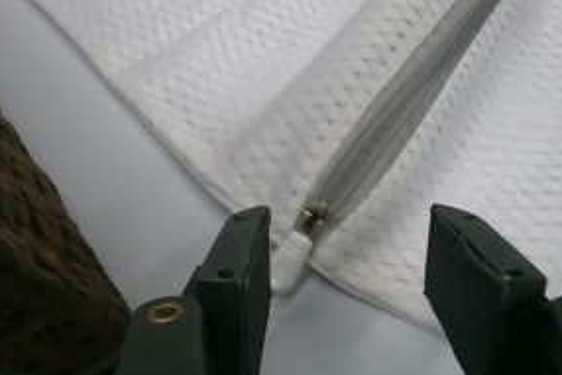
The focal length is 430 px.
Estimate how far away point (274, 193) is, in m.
0.137
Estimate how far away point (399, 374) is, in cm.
11.9
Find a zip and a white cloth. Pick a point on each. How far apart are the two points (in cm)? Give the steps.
Zip: pixel (386, 124), depth ≈ 14.6 cm
White cloth: pixel (248, 63), depth ≈ 17.7 cm
Gap across the image ≈ 6.0 cm
Depth gap = 17.7 - 14.6 = 3.1 cm
Distance = sqrt(gap across the image^2 + depth gap^2) = sqrt(6.0^2 + 3.1^2) = 6.8 cm
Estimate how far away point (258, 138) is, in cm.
15.7
